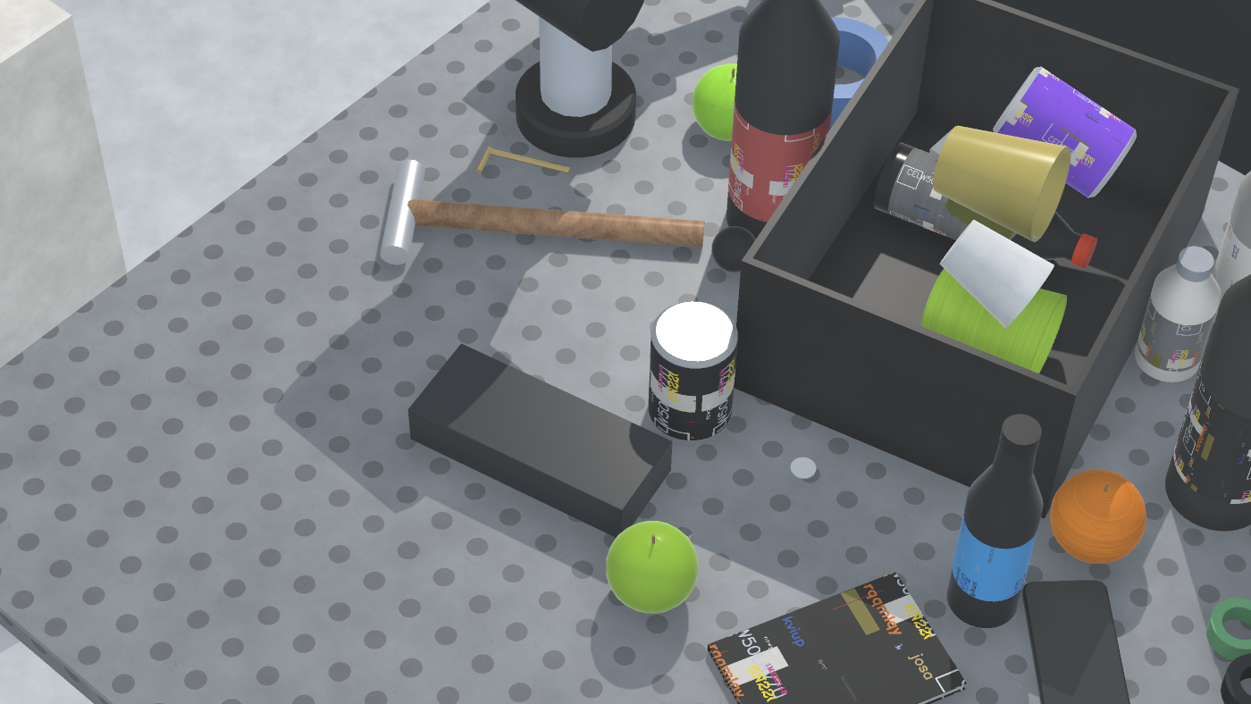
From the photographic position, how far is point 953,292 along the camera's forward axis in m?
2.16

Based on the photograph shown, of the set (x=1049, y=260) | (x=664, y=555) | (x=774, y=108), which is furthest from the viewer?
(x=1049, y=260)

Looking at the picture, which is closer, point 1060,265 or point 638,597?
point 638,597

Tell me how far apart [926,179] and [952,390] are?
29.3cm

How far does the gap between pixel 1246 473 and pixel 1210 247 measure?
33.8cm

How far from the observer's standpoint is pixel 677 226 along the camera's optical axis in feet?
7.45

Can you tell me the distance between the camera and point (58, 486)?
210.2cm

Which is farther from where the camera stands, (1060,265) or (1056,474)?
(1060,265)

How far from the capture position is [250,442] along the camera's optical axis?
2135 mm

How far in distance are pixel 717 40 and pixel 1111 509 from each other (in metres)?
0.70

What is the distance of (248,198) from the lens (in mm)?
2319

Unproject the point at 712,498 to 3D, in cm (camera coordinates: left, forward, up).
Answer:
(-7.5, 210.6, -12.6)

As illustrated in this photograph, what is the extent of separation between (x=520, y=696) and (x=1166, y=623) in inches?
21.25

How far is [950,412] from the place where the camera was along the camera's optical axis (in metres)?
2.06

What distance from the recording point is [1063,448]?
2030 millimetres

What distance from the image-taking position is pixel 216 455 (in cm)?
212.6

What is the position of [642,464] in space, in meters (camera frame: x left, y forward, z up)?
(-0.014, 2.073, -0.095)
